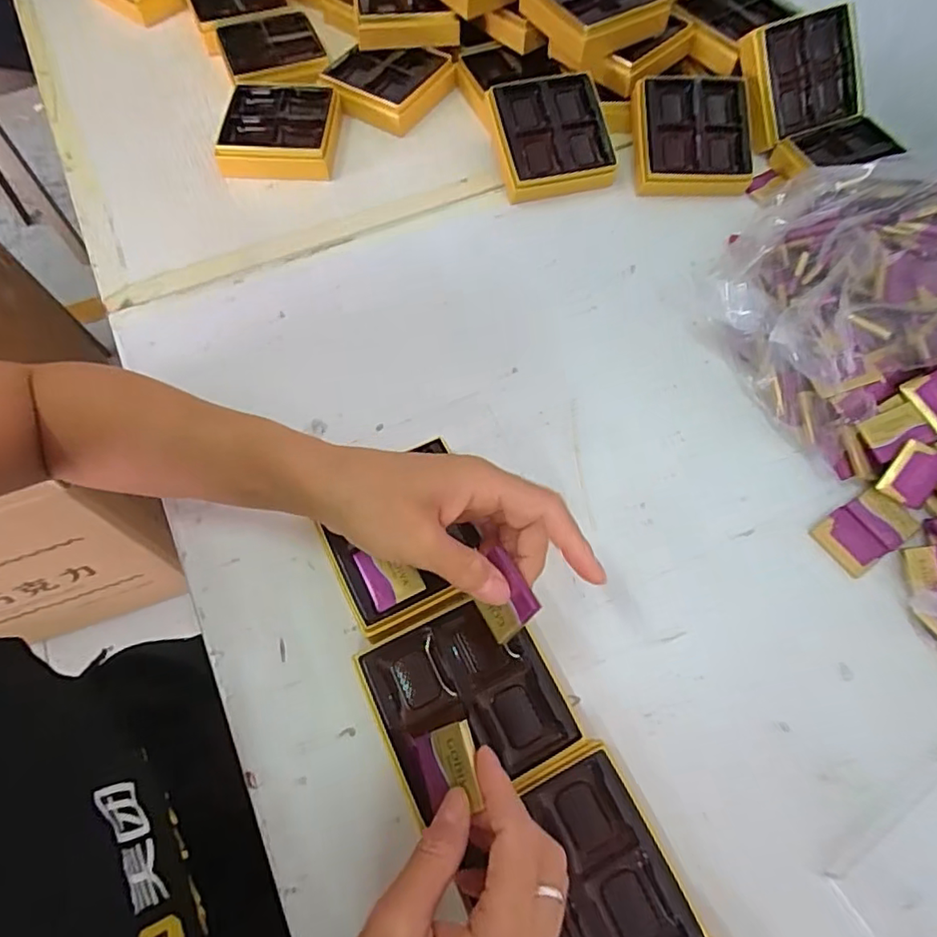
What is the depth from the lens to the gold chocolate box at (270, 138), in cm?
52.9
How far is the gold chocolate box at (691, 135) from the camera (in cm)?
51.2
